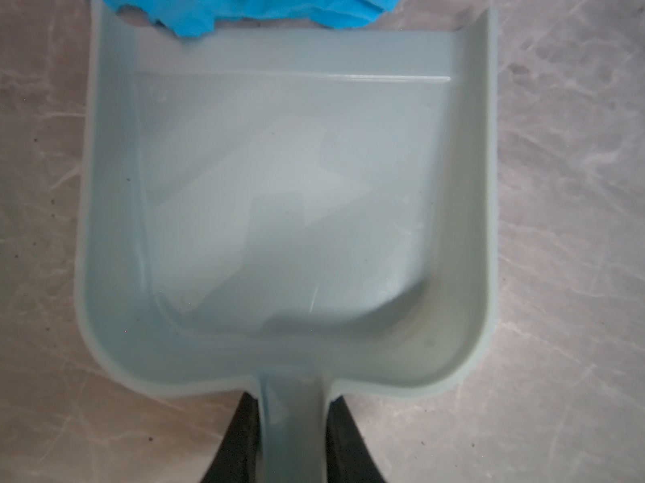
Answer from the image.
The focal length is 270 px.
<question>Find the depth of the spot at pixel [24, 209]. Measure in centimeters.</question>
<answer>8.9 cm.</answer>
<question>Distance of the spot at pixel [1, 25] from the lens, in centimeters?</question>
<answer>8.3 cm.</answer>
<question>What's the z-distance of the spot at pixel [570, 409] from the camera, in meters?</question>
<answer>0.119 m.</answer>
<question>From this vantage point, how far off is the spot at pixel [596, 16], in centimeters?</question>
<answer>10.7 cm.</answer>
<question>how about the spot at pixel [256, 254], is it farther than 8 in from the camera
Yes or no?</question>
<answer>No.</answer>
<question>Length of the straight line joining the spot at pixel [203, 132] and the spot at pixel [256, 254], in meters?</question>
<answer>0.045 m.</answer>
